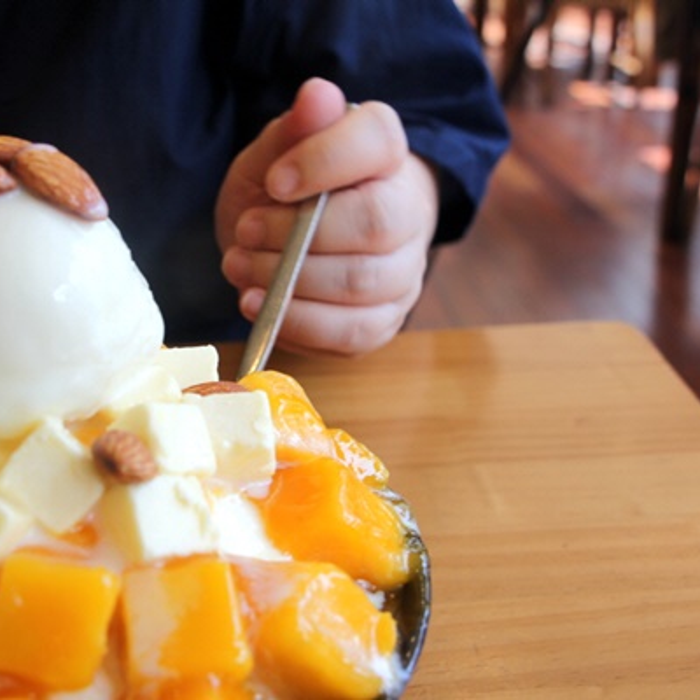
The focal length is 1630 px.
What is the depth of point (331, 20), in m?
0.588
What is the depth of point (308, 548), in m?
0.371
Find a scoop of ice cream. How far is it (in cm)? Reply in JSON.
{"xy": [9, 310], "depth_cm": 34.7}
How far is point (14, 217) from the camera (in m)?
0.351
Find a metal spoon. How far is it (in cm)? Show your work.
Location: (282, 287)
Edge pixels: (240, 377), (322, 193)
Apparent size = √((322 − 240)² + (377 − 193)²) = 201 px
True size ≈ 6.1 cm
Distance = focal length × true size / apparent size = 1630 × 6.1 / 201 = 49.5 cm
